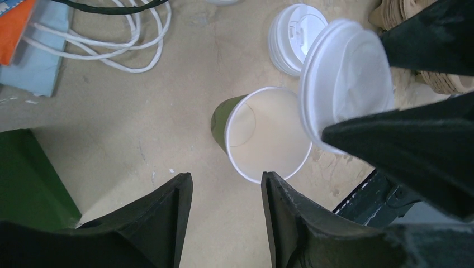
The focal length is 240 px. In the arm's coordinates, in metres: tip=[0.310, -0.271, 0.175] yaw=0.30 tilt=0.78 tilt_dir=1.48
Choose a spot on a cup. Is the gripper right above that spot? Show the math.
Cup: pixel (259, 134)
Where the gripper would land: (187, 140)
Error right in the picture ~ 0.088 m
Error up in the picture ~ 0.007 m
Picture right, in the arm's axes = (cos(yaw), sin(yaw)) = (cos(0.30), sin(0.30)) = (0.955, 0.296)
Picture up, in the arm's axes = (-sin(yaw), cos(yaw)) = (-0.296, 0.955)
Move = error right * picture right + error up * picture up = 0.088 * (0.955, 0.296) + 0.007 * (-0.296, 0.955) = (0.082, 0.033) m
New position = tip + move = (0.310, -0.271) + (0.082, 0.033) = (0.392, -0.238) m
Distance to move = sqrt(0.082**2 + 0.033**2) = 0.088 m
Lined up (within 0.02 m)? 0.088 >= 0.02, so no
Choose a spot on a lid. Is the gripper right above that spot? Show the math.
Lid: pixel (346, 86)
Where the gripper would land: (187, 140)
Error right in the picture ~ 0.069 m
Error up in the picture ~ 0.055 m
Picture right, in the arm's axes = (cos(yaw), sin(yaw)) = (cos(0.30), sin(0.30)) = (0.955, 0.296)
Picture up, in the arm's axes = (-sin(yaw), cos(yaw)) = (-0.296, 0.955)
Move = error right * picture right + error up * picture up = 0.069 * (0.955, 0.296) + 0.055 * (-0.296, 0.955) = (0.050, 0.073) m
New position = tip + move = (0.310, -0.271) + (0.050, 0.073) = (0.360, -0.198) m
Distance to move = sqrt(0.050**2 + 0.073**2) = 0.088 m
Lined up (within 0.02 m)? 0.088 >= 0.02, so no
